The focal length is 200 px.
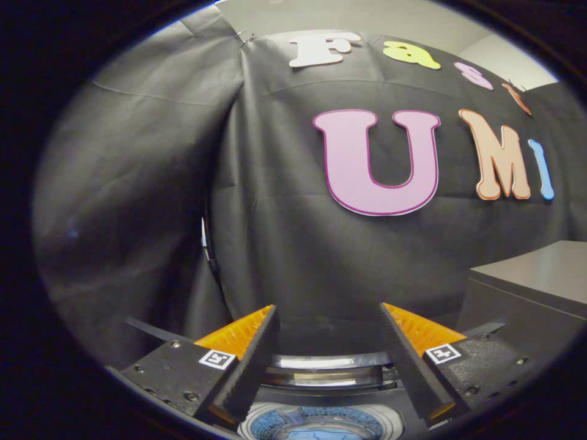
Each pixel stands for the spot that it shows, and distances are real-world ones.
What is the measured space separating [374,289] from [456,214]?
0.29m

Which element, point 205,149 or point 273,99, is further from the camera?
point 273,99

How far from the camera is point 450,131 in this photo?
13.63 inches

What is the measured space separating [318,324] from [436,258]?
340mm

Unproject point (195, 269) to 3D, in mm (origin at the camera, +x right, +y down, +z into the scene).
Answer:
(-201, 108, 360)

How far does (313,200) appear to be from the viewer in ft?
1.42

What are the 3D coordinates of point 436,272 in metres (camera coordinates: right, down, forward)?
(0.333, 0.145, 0.372)

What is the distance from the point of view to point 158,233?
0.28m

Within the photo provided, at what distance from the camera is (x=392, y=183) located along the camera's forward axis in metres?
0.40

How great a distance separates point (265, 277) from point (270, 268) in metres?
0.03

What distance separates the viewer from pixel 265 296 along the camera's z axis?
429 mm

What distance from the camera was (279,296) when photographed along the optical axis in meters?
0.43

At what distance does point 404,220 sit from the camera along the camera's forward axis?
0.39 metres

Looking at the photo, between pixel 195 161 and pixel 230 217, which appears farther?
pixel 230 217

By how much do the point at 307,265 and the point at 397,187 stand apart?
27.9cm

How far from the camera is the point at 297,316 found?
0.43 m

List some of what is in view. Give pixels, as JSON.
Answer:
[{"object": "washing machine", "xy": [325, 391]}, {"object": "raised lid", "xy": [328, 362]}]
